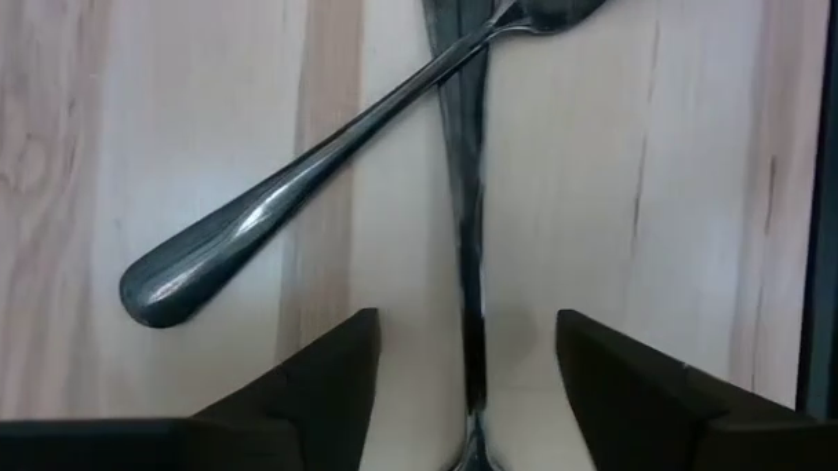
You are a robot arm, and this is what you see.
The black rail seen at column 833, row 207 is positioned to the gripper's right.
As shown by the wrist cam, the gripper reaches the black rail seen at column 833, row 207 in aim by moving up.
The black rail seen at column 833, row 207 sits twelve centimetres from the camera.
